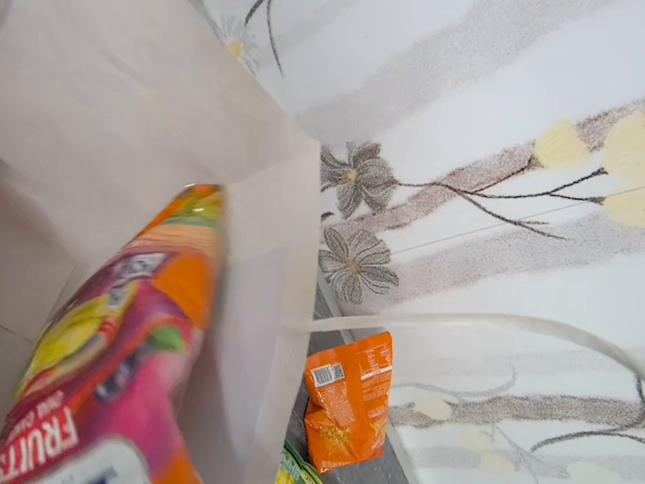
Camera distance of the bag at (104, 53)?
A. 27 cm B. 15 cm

B

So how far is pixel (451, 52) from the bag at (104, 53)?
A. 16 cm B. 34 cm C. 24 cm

B

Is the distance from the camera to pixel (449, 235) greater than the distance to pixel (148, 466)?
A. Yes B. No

A

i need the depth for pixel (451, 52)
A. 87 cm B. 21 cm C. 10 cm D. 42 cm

D

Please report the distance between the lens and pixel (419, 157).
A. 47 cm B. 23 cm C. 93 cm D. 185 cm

A

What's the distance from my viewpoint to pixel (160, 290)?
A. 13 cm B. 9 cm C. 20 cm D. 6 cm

A

